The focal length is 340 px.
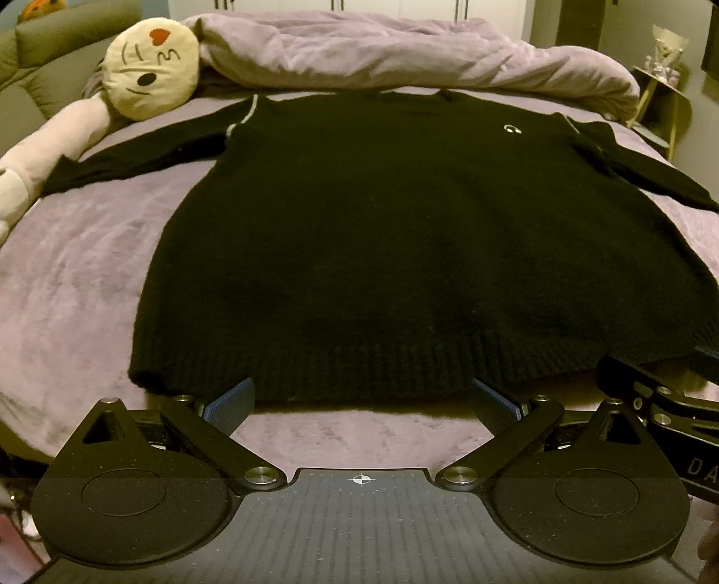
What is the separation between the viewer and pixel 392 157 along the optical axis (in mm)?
354

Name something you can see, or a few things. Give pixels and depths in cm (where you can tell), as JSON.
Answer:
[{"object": "bunched purple duvet", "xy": [404, 54], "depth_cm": 58.1}, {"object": "round cream face pillow", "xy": [150, 67], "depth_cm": 54.2}, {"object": "purple bed cover", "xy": [81, 279], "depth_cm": 25.8}, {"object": "pink plush toy", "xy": [67, 130]}, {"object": "black knitted sweater", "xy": [382, 234], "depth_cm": 26.2}]

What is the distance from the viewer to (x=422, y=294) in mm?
227

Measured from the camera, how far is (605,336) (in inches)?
7.94

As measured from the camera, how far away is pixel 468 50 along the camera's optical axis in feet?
1.932

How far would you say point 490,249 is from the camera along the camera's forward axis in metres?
0.247

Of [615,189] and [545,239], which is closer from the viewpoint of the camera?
[545,239]

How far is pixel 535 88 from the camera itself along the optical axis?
63.4 cm

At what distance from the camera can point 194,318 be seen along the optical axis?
0.710ft

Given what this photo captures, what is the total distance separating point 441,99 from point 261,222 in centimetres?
48.3

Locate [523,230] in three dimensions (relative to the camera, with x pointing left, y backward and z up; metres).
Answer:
(-0.145, -0.266, 0.057)

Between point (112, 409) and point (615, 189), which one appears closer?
point (112, 409)

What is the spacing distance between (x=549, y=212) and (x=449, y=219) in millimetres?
120

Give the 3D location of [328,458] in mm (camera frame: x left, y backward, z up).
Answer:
(18, -178, -97)

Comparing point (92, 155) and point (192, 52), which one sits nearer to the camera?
point (92, 155)

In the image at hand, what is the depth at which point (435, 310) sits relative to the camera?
0.221 metres

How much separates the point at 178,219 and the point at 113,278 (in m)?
0.090

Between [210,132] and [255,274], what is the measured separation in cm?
30.0
